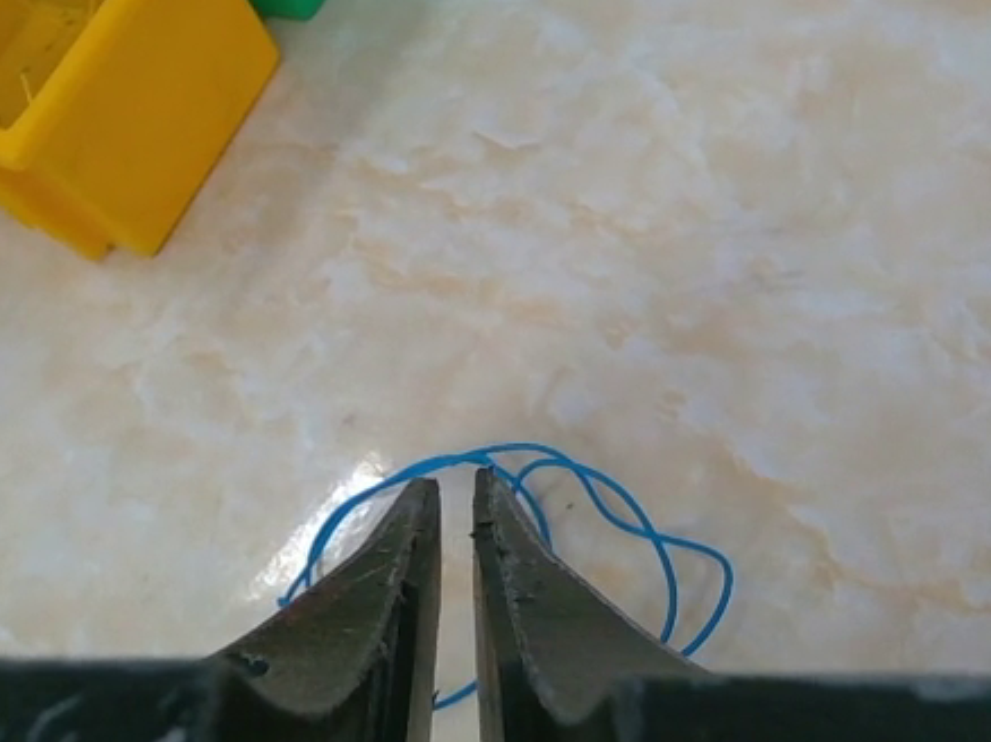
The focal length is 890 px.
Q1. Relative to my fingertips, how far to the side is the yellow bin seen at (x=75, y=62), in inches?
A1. 4.8 inches left

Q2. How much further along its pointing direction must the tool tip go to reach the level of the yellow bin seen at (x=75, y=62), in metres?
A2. 0.171 metres

